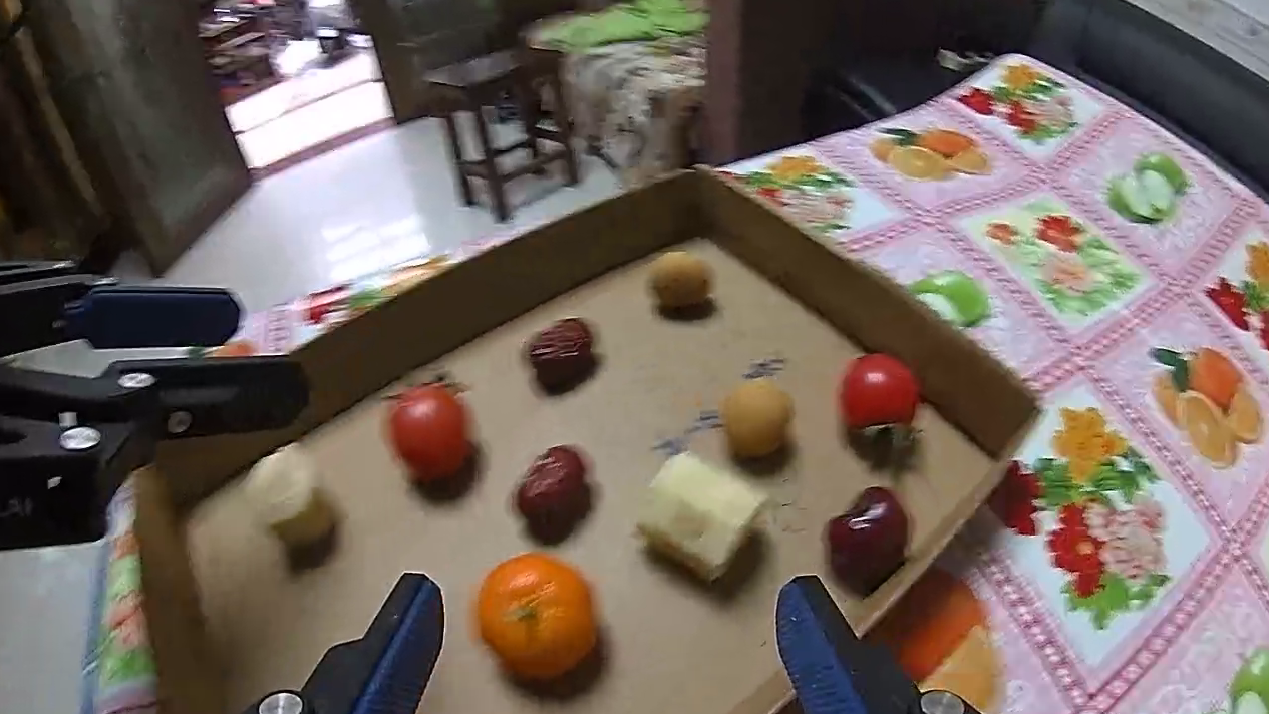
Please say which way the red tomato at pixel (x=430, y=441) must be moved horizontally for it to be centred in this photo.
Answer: Right.
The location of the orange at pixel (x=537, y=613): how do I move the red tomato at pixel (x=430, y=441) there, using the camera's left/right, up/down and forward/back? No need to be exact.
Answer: 4 cm to the right, 4 cm down, 5 cm back.
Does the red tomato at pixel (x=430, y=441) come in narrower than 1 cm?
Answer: No.
